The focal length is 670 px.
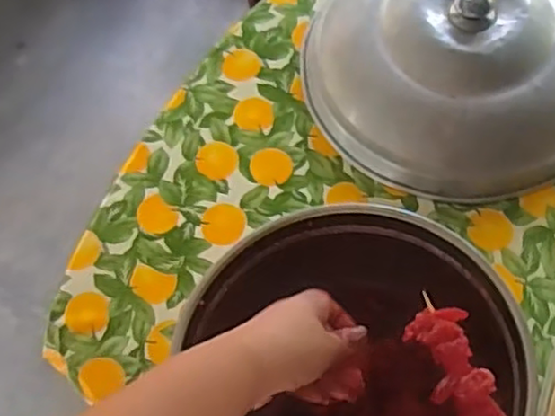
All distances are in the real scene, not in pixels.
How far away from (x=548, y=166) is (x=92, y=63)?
137.2 centimetres

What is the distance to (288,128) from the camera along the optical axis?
77.4 centimetres

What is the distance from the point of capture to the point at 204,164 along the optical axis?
764mm

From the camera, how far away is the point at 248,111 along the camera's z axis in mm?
790

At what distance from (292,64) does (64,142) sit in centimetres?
106.4

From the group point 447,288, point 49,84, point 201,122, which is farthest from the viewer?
point 49,84

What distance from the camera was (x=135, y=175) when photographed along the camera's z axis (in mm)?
767

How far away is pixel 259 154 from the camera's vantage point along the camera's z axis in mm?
761

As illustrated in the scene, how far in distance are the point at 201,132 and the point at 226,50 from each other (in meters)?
0.120

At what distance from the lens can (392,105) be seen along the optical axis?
714mm

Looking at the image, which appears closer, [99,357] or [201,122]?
[99,357]

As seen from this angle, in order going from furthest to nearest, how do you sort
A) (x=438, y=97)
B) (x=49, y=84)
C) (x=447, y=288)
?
(x=49, y=84) > (x=438, y=97) > (x=447, y=288)

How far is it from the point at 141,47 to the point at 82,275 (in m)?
1.209

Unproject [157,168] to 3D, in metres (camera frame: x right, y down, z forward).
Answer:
(-0.132, -0.043, 0.768)

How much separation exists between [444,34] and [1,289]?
120.1 centimetres

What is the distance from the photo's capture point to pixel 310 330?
46.2 centimetres

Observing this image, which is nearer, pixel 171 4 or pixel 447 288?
pixel 447 288

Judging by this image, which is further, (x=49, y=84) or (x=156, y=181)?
(x=49, y=84)

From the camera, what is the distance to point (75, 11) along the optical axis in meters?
1.844

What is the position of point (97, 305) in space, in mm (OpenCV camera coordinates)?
(-183, 100, 701)

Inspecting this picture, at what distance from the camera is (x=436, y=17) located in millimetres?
722

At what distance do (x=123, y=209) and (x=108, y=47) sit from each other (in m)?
1.165

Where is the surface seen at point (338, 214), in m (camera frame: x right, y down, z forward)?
(0.051, 0.006, 0.563)
